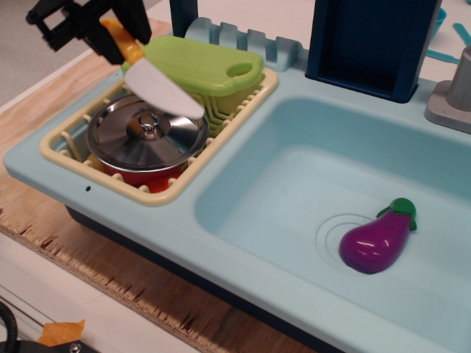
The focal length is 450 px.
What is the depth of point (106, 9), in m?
0.334
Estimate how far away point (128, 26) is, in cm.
36.9
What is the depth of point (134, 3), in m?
0.336
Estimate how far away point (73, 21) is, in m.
0.321
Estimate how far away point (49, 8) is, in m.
0.305
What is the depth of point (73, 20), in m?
0.318
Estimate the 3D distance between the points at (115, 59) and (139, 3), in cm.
4.7
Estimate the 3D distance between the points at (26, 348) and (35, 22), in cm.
21.0
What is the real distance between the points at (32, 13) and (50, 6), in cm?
1.4
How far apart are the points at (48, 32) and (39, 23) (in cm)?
0.9
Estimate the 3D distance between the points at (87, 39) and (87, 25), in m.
0.011
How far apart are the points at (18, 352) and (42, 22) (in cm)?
21.5
